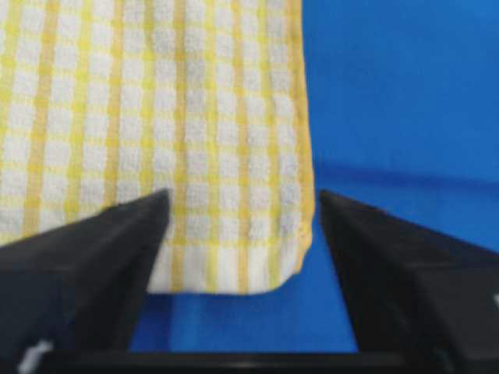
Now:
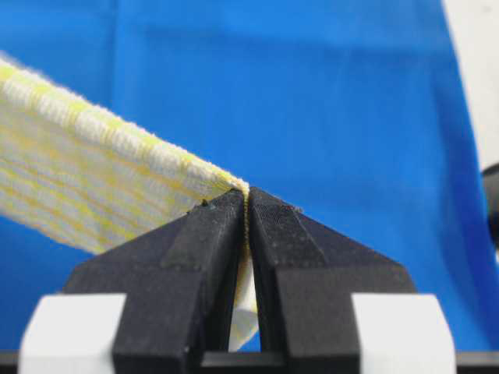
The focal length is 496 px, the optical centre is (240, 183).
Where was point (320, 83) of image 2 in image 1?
out of view
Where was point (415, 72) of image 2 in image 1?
out of view
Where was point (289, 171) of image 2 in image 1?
out of view
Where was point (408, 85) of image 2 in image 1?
out of view
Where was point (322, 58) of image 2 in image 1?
out of view
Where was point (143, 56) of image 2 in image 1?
out of view
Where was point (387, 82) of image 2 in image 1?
out of view
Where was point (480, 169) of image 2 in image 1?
out of view
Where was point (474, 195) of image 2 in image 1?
out of view
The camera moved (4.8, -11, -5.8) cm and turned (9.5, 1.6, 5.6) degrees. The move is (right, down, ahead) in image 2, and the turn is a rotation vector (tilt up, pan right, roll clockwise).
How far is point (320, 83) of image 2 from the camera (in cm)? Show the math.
In image 1: out of view, so can't triangulate
Depth ~ 40.0 cm
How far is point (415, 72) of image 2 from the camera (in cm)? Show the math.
In image 1: out of view, so can't triangulate
Depth ~ 43.3 cm
